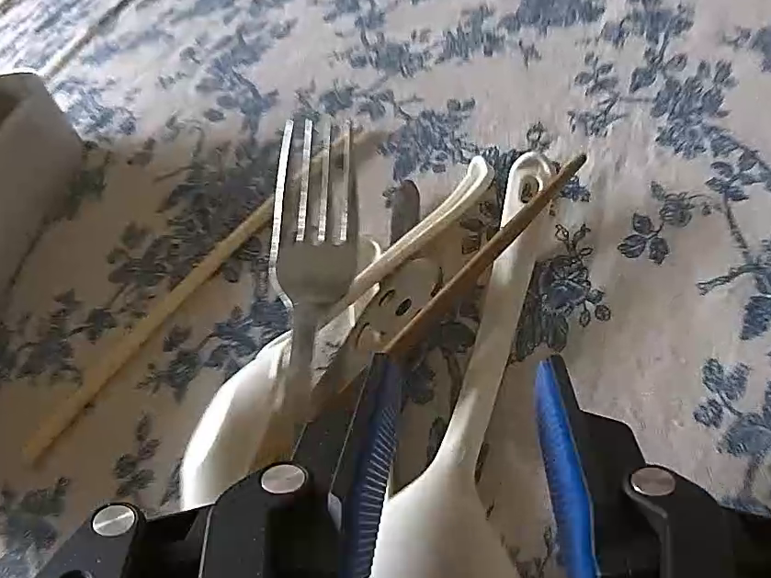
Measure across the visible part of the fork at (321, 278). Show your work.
Physical size ≈ 2.5 cm
Edges: (273, 278), (354, 278)
Size in pixels = 354 - 273 = 81 px
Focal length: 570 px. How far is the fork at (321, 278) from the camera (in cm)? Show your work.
Depth = focal length · physical size / size in pixels = 570 · 2.5 / 81 = 17.6 cm
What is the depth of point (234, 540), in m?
0.062
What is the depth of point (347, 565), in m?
0.065
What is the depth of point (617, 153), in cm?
20.8
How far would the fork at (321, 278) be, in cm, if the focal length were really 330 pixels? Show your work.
Depth = focal length · physical size / size in pixels = 330 · 2.5 / 81 = 10.2 cm
